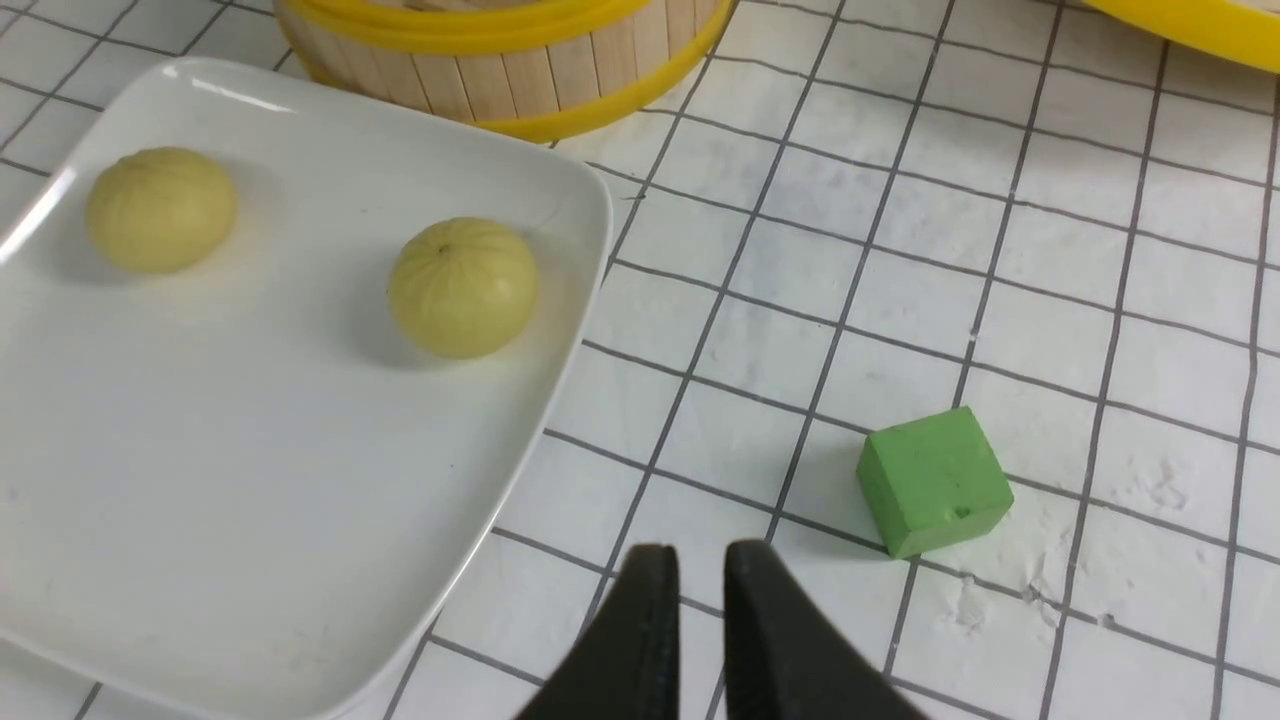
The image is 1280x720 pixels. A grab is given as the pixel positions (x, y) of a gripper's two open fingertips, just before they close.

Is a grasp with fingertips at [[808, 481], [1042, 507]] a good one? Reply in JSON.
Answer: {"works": true}

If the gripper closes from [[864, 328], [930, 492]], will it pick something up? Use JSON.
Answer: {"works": false, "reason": "finger_hits_object"}

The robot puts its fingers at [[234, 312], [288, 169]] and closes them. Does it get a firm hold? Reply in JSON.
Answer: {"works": false, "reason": "slips"}

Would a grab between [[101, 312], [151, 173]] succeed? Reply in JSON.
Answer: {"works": true}

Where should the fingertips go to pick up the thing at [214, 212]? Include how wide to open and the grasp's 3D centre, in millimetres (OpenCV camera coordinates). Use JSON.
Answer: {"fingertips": [[89, 286], [262, 180]], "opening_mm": 76, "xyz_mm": [-191, -58, 362]}

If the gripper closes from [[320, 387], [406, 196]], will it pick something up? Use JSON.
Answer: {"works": false, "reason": "misses"}

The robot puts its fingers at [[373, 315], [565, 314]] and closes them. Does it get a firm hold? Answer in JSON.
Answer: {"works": true}

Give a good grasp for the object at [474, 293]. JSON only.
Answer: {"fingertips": [[373, 342], [566, 271]]}

